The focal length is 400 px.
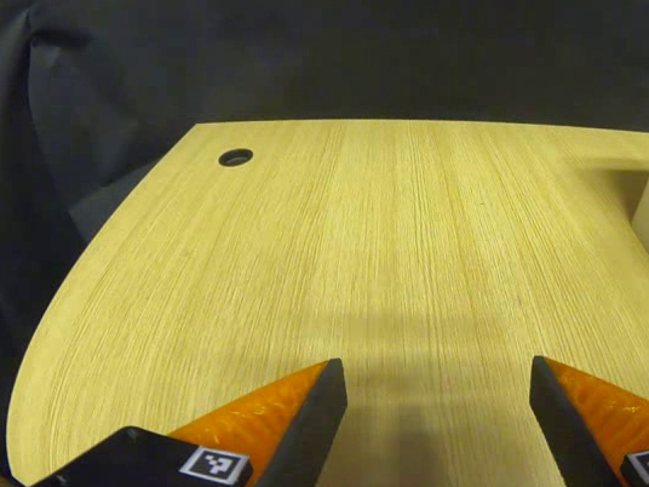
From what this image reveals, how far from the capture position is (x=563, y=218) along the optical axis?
40.2 centimetres

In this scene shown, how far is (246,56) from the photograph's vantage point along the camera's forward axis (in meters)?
0.513

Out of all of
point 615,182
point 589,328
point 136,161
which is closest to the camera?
point 589,328

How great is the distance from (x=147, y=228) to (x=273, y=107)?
0.957 ft

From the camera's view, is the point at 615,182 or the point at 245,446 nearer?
the point at 245,446

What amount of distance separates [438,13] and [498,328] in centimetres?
46.0

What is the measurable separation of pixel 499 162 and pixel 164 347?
48.3cm

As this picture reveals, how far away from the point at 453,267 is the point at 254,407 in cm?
28.7

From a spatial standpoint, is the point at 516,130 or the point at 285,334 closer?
the point at 285,334

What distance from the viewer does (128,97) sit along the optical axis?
1.780 ft

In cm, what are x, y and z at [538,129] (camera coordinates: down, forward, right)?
(-21.6, 54.6, 34.9)

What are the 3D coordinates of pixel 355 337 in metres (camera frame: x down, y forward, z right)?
(0.089, 0.317, 0.022)

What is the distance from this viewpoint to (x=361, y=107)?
0.573 meters

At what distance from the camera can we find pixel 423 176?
1.552 feet

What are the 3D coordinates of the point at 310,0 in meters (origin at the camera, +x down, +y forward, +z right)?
(-0.366, 0.435, -0.045)

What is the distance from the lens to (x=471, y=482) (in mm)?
213

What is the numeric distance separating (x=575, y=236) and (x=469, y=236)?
13.6 cm

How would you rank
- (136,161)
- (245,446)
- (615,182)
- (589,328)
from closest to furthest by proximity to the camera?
(245,446)
(589,328)
(615,182)
(136,161)

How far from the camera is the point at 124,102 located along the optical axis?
1.793ft

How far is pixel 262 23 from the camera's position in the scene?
0.468 meters

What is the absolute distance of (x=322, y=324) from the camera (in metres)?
0.332

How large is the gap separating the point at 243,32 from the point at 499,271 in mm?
498
